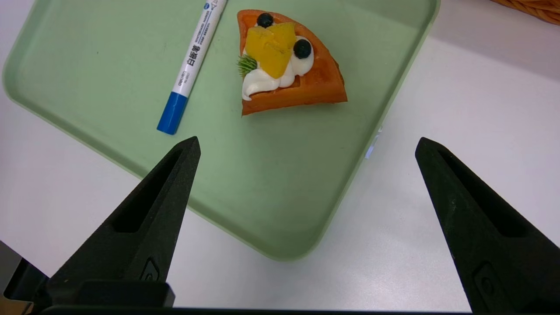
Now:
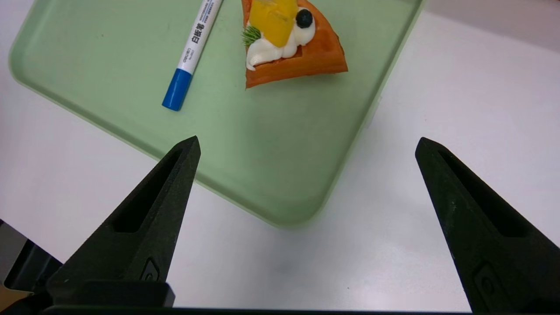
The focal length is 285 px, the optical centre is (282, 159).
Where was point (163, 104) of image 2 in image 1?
[158, 128]
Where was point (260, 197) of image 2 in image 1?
[256, 228]
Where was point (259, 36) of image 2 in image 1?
[255, 66]
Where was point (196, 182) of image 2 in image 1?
[190, 206]
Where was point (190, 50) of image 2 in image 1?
[185, 73]
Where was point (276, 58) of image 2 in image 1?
[273, 89]
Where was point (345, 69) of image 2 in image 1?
[345, 99]
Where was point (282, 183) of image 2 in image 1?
[279, 214]
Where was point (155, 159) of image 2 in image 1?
hidden
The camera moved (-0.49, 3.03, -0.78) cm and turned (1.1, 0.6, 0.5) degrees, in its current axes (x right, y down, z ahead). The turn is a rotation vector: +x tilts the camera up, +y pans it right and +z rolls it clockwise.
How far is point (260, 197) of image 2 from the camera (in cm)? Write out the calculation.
In image 1: (256, 228)
Lens distortion: small
With the camera's turn undone = (256, 228) rotated by (-1.1, -0.6, -0.5) degrees = (253, 234)
Shift in y = 234 - 197 = 37 px
Pixels from centre = 234 - 159 = 75 px
Depth = (focal length * move down - pixels from centre * move ahead) / shift = (285 * 3.03 - 75 * (-0.78)) / 37 = (863.55 - (-58.5)) / 37 = 922.05 / 37 = 24.9 cm
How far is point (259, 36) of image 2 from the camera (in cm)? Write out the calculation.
In image 1: (255, 66)
Lens distortion: small
With the camera's turn undone = (255, 66) rotated by (-1.1, -0.6, -0.5) degrees = (251, 72)
Shift in y = 72 - 36 = 36 px
Pixels from centre = 72 - 159 = -87 px
Depth = (focal length * move down - pixels from centre * move ahead) / shift = (285 * 3.03 - (-87) * (-0.78)) / 36 = (863.55 - 67.86) / 36 = 795.69 / 36 = 22.1 cm
